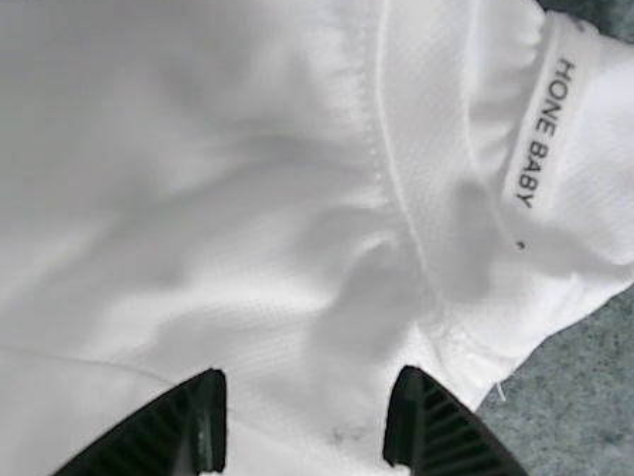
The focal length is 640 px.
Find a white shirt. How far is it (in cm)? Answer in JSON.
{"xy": [245, 156], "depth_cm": 15.1}
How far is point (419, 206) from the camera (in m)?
0.15
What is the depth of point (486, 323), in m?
0.15
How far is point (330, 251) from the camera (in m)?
0.15
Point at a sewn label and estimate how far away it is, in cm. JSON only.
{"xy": [569, 55], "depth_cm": 14.3}
